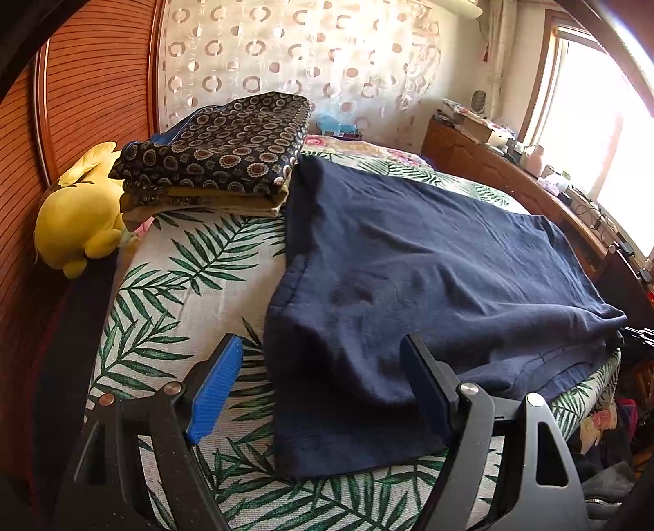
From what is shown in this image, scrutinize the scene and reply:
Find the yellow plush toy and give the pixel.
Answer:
(78,221)

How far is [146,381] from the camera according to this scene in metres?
0.107

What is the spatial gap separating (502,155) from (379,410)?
1.959m

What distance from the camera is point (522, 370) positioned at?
120mm

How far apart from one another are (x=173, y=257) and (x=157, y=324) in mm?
62

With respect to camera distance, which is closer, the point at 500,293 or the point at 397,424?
the point at 397,424

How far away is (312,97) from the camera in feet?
5.340

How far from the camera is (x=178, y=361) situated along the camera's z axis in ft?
0.399

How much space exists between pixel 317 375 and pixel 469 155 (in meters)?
1.988

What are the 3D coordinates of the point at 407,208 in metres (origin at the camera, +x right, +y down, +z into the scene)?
(0.096, -0.074, 0.261)

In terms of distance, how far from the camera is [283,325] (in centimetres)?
12.8

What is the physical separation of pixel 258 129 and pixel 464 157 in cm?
190.5

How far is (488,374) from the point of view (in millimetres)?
116

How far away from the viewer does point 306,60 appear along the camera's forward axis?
1392 mm

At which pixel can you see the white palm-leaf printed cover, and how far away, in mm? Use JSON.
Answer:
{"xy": [172, 286], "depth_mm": 156}

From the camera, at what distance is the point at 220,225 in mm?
210

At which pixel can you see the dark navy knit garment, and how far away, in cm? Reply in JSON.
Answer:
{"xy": [429, 278], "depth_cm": 17.2}

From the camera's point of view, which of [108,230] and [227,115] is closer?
[227,115]

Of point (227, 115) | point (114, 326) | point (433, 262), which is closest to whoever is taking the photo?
point (114, 326)

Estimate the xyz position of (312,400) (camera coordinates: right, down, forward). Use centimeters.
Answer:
(-0.4, 6.3, 11.5)
